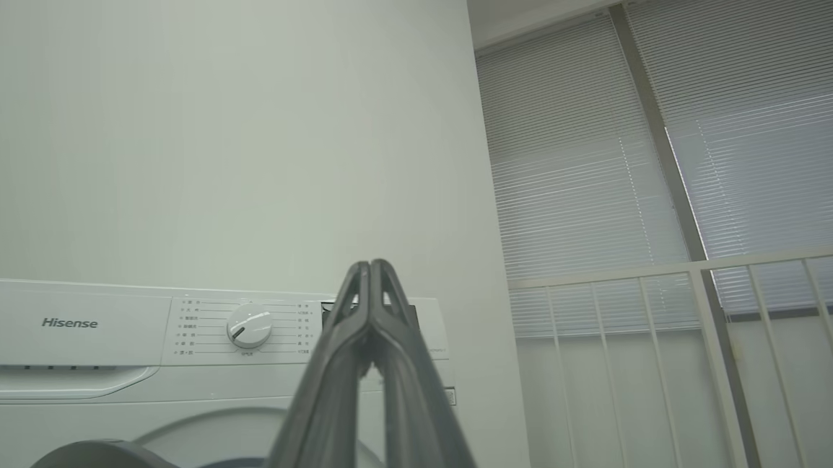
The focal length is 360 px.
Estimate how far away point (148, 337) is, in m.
0.42
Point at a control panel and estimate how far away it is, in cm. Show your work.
Pixel: (250, 329)
Edge pixels: (144, 366), (148, 288)
Size in pixels = √((148 - 144)² + (366 - 288)²) = 78 px
Actual size ≈ 9.3 cm
Depth = focal length × actual size / size in pixels = 360 × 9.3 / 78 = 42.9 cm
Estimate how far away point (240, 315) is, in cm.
46.2
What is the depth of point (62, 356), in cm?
37.5
